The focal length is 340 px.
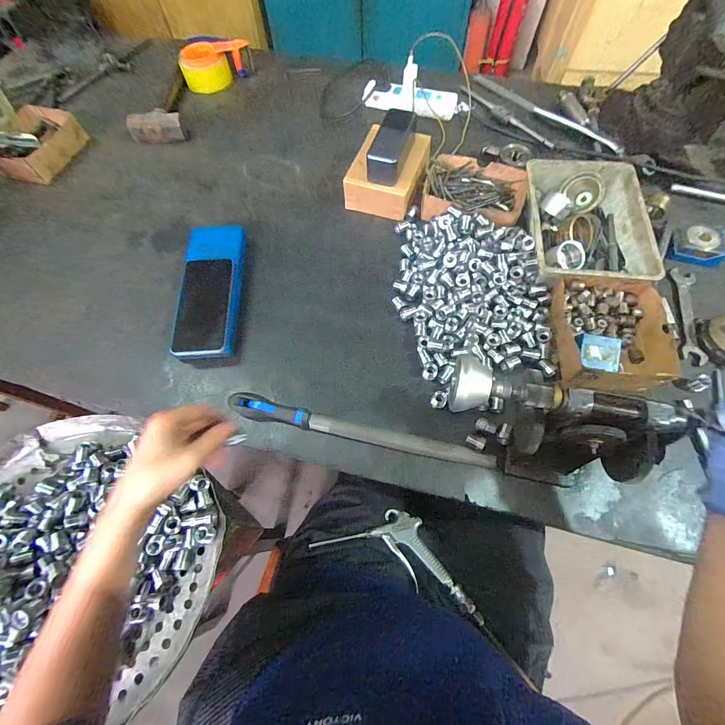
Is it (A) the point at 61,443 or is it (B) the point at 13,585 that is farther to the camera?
(A) the point at 61,443

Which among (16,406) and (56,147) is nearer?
(56,147)

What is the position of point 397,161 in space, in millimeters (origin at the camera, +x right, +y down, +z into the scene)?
(59, -340, 582)

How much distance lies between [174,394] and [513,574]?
21.31 inches

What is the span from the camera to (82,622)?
27.9 cm

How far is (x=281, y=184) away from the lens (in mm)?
705

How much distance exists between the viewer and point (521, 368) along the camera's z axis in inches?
19.47

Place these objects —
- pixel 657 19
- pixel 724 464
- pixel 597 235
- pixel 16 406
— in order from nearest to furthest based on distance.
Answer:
pixel 724 464, pixel 597 235, pixel 16 406, pixel 657 19

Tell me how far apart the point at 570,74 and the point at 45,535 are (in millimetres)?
2459

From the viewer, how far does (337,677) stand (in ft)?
1.287

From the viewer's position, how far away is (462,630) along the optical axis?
43.7 cm

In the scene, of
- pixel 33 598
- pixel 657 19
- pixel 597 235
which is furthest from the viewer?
pixel 657 19

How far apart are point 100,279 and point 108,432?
0.262 metres

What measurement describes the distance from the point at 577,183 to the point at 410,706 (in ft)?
2.657

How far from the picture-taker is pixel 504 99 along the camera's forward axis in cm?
80.0

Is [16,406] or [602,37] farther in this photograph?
[602,37]

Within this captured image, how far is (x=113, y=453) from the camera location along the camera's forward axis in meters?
0.499

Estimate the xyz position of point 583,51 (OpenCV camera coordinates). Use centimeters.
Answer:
(101.1, -142.4, 157.4)

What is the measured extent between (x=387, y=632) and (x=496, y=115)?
3.209ft

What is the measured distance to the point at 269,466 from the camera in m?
1.040

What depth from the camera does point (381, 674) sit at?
15.83 inches

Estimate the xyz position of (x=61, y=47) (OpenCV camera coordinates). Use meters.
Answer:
(-0.771, -0.804, 0.880)

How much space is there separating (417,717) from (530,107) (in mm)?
1099
